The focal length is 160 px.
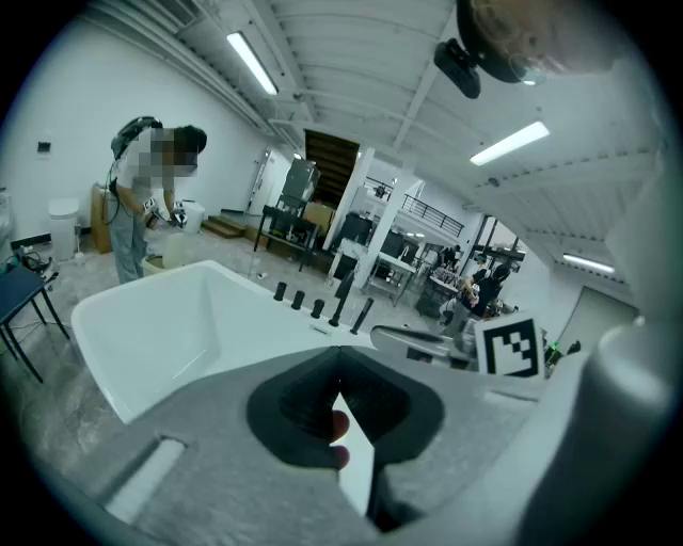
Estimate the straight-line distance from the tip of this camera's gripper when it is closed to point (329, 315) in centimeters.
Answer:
189.5

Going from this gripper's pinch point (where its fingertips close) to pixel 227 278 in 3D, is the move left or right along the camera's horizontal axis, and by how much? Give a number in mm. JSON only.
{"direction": "left", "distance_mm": 572}

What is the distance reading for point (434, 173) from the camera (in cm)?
270.2

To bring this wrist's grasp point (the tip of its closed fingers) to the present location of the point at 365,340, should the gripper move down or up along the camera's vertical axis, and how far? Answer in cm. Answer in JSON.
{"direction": "down", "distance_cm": 26.8}

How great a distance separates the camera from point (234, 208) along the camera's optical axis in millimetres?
3803

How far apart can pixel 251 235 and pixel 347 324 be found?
279.9 centimetres

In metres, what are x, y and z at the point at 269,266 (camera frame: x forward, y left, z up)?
(2.522, 1.124, 0.097)

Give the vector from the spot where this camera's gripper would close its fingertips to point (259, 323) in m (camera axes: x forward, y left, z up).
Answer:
(0.632, 0.399, -0.204)

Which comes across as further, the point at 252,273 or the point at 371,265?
the point at 371,265

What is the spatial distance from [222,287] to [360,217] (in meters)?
2.980

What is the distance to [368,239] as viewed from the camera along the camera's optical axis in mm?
3456

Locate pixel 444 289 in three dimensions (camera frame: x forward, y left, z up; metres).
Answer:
(3.013, -2.193, -0.365)

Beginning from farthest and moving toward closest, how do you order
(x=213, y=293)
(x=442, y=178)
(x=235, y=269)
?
(x=442, y=178) > (x=235, y=269) > (x=213, y=293)

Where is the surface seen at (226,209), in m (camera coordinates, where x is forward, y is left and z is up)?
(3.537, 2.866, 1.606)

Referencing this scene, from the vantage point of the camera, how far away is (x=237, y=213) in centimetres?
397.1

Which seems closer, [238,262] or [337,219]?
[238,262]

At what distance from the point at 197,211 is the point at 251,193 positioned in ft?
7.393

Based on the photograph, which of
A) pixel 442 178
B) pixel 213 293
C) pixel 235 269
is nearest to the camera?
pixel 213 293

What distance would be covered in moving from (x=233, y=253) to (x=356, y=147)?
339.6 centimetres

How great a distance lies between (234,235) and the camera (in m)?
2.955

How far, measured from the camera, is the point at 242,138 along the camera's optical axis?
2828mm

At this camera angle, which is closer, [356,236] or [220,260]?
[220,260]

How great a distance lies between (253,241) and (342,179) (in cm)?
282.7

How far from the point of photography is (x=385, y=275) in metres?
3.596

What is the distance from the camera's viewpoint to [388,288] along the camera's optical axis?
3.203m

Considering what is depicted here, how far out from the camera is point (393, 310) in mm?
2815

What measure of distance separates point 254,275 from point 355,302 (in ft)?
5.128
